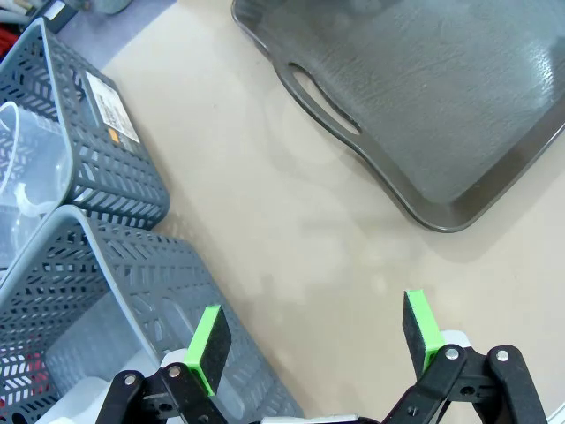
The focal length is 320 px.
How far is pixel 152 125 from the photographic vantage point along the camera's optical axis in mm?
294

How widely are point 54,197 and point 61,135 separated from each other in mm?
58

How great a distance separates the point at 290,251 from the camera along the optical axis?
0.823 feet

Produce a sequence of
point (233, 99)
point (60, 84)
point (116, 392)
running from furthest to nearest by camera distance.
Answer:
point (233, 99), point (60, 84), point (116, 392)

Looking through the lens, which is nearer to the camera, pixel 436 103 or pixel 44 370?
pixel 436 103

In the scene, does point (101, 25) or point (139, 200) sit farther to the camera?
point (101, 25)

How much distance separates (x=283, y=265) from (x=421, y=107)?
16.9 centimetres

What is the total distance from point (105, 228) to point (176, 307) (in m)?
0.062

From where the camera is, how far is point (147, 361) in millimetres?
251

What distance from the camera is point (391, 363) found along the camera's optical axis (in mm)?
224

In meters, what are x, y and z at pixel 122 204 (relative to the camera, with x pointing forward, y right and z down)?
(0.211, -0.117, -0.009)

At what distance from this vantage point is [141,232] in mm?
202

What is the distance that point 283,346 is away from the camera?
0.244m

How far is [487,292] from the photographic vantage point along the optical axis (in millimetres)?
212

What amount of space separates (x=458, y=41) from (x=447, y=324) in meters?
0.243

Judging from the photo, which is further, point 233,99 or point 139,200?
point 233,99

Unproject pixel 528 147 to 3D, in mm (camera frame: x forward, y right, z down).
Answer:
(196, 191, -55)

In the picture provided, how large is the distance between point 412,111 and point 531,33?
174mm

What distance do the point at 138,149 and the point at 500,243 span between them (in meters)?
0.321

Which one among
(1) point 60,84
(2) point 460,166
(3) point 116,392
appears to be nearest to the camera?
(3) point 116,392

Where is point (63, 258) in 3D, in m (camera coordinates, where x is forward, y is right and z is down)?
(0.186, -0.155, 0.029)

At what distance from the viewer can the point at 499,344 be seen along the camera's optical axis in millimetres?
205

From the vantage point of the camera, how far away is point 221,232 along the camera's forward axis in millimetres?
265
